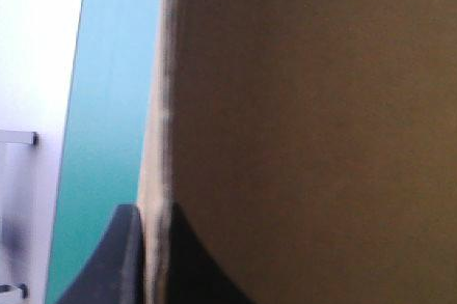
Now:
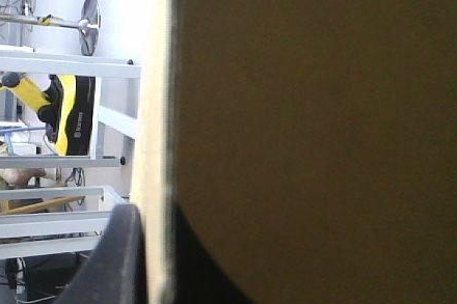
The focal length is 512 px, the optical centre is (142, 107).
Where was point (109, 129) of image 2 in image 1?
out of view
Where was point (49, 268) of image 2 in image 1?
out of view
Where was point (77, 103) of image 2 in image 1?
out of view
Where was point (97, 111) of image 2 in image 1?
out of view
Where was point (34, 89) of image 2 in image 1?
out of view
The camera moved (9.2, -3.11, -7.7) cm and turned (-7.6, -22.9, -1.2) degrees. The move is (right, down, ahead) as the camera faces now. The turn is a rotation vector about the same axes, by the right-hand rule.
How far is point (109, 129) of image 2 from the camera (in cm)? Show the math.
Same point in image 1: out of view, so can't triangulate
Estimated depth ≈ 323.5 cm
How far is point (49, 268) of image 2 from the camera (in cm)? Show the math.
Same point in image 1: out of view, so can't triangulate
Estimated depth ≈ 240.0 cm
